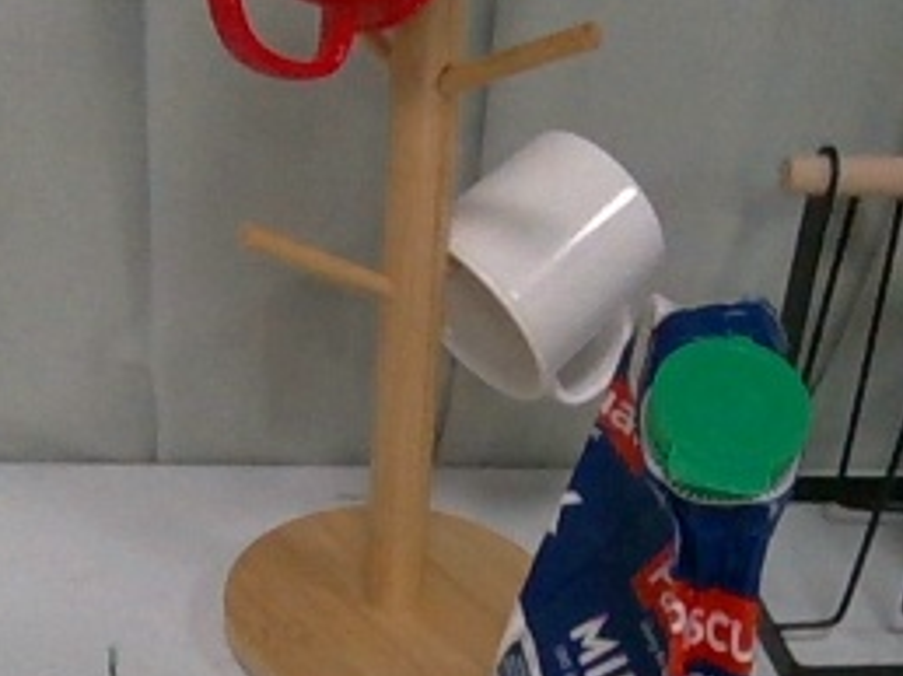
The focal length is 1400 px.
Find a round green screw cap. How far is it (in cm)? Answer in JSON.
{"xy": [729, 404], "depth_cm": 26.7}
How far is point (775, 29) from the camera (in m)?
0.506
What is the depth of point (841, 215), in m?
0.504
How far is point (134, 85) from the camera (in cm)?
51.6
